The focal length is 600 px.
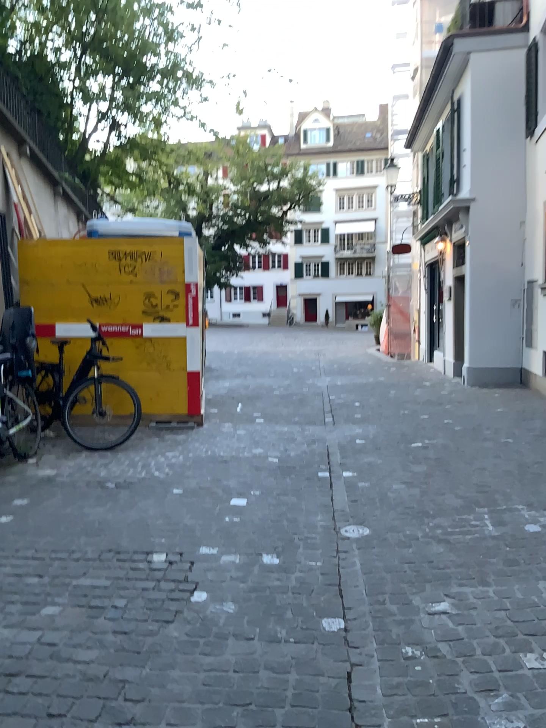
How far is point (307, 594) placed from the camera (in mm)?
2707

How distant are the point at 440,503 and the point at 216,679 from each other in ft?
6.98

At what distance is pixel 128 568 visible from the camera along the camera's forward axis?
9.67 ft

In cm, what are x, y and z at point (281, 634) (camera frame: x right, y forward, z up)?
(4, 239, -110)

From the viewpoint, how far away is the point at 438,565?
2.93 m

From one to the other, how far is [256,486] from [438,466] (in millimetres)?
1410

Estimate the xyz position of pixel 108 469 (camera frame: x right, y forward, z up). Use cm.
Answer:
(-126, 466, -87)

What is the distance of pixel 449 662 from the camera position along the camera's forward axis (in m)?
2.16

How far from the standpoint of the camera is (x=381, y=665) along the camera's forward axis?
2.19 metres

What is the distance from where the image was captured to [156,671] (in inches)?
84.5

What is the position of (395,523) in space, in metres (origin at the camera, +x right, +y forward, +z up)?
(0.72, 3.53, -0.98)

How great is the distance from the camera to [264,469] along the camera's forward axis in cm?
469

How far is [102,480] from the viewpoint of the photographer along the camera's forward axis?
14.3 feet

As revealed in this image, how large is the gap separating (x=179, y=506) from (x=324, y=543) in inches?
41.2

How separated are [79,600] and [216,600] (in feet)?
1.95

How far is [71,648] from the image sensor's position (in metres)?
2.27
